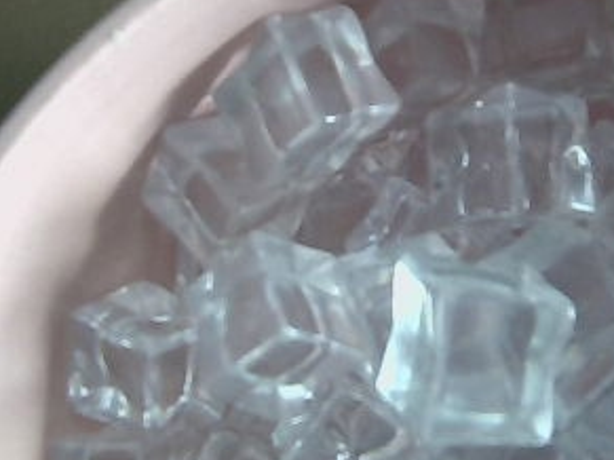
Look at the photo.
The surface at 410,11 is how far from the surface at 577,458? 8.3 cm
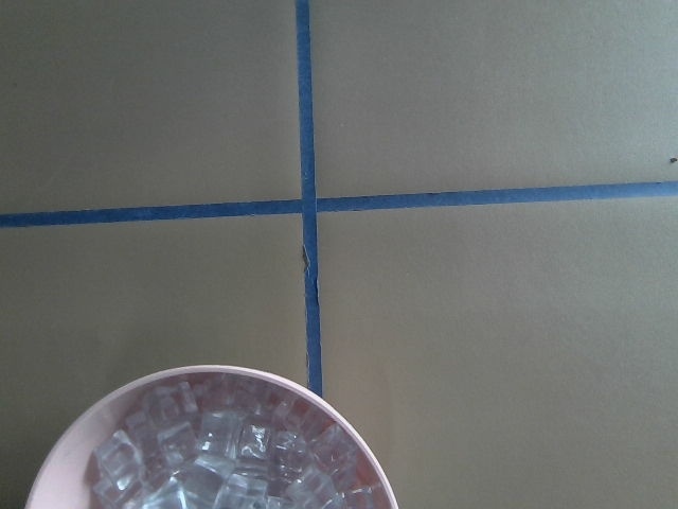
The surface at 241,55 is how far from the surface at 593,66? 25.9 cm
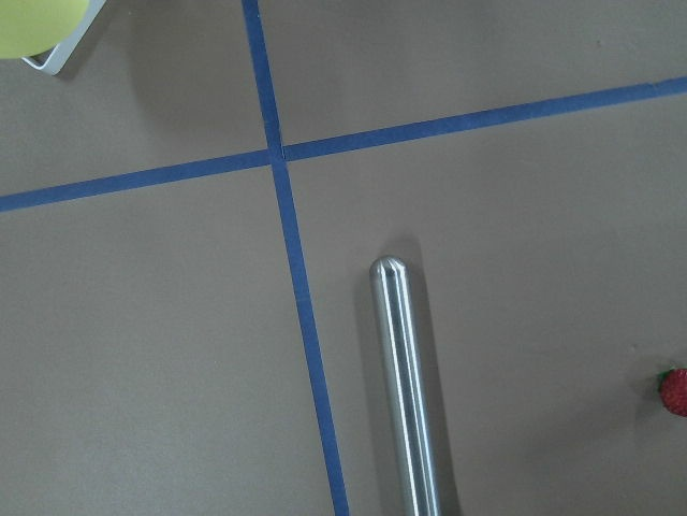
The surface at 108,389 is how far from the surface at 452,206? 25.2 cm
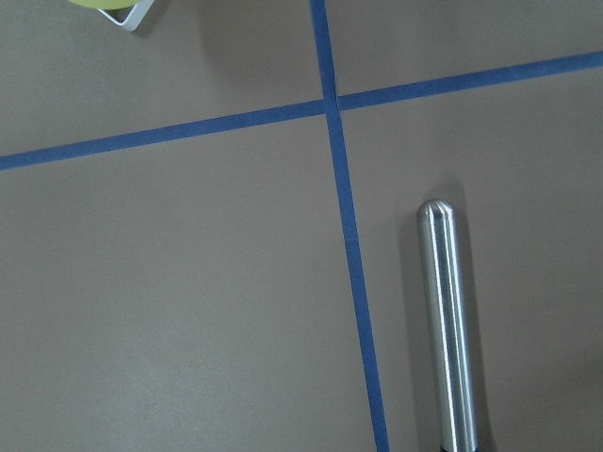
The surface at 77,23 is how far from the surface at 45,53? 3.2 cm
